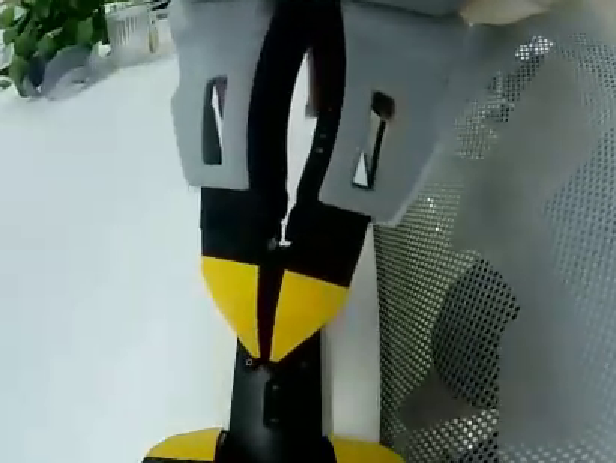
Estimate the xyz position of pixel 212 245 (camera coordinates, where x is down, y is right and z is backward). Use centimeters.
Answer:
(0.4, -3.1, -10.1)

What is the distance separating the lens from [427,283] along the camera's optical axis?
0.595 ft

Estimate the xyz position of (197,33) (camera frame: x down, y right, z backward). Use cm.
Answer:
(-5.9, -3.0, -7.5)

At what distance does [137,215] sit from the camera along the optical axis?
0.195 metres

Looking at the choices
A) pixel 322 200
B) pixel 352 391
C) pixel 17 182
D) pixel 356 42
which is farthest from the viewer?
pixel 17 182

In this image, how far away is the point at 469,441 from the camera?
0.118m

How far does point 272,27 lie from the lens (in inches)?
2.91

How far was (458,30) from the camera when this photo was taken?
6.1cm

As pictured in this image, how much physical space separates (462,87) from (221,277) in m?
0.094

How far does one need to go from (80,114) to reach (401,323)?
1.411 feet

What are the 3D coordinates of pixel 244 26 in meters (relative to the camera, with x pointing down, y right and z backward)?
(-0.058, -0.016, -0.073)

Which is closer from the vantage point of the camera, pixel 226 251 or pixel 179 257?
pixel 226 251

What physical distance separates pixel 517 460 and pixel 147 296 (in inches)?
8.28

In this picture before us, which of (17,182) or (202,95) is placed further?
(17,182)

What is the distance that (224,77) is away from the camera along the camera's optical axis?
0.268 feet

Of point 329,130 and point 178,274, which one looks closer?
point 329,130

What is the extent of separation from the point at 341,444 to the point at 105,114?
0.403 meters

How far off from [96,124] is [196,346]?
0.307 m

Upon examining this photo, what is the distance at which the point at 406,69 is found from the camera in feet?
0.231

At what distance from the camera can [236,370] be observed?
4.91 inches

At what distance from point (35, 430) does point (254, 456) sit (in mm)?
114

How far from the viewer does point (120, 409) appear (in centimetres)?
10.9

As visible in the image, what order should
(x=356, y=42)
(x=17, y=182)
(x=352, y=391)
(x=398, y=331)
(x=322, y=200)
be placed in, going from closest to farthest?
1. (x=356, y=42)
2. (x=322, y=200)
3. (x=352, y=391)
4. (x=398, y=331)
5. (x=17, y=182)
